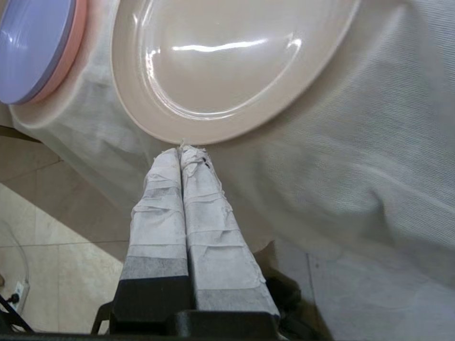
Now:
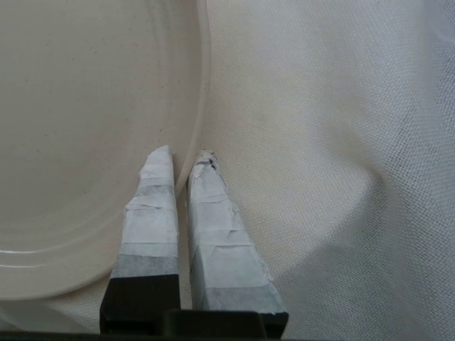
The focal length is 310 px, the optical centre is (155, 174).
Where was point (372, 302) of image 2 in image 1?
[414, 95]
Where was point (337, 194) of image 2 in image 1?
[378, 28]
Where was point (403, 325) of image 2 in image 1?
[440, 104]
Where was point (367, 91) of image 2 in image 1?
out of view
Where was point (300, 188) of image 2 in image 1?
[351, 33]
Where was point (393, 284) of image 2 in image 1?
[428, 78]
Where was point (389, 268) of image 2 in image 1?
[424, 67]
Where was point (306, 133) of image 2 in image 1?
out of view
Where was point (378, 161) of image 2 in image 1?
out of view
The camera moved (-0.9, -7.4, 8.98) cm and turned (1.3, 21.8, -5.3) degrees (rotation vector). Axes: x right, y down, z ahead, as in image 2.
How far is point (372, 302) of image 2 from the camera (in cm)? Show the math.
Match in image 1: (414, 95)
Lens distortion: small
With the camera's turn undone = (414, 95) rotated by (-1.3, -21.8, 5.3) degrees = (260, 132)
Parallax in y = 132 - 302 = -170 px
Pixels from centre = 132 - 174 = -42 px
Depth = (focal length * move down - pixels from centre * move ahead) / parallax = (310 * (-7.4) - (-42) * 8.98) / (-170) = (-2294 - (-377.16)) / (-170) = -1916.84 / (-170) = 11.3 cm
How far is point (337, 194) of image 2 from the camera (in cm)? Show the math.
Match in image 1: (378, 28)
Lens distortion: small
With the camera's turn undone = (378, 28) rotated by (-1.3, -21.8, 5.3) degrees = (240, 73)
Parallax in y = 73 - 194 = -121 px
Pixels from centre = 73 - 174 = -101 px
Depth = (focal length * move down - pixels from centre * move ahead) / parallax = (310 * (-7.4) - (-101) * 8.98) / (-121) = (-2294 - (-906.98)) / (-121) = -1387.02 / (-121) = 11.5 cm
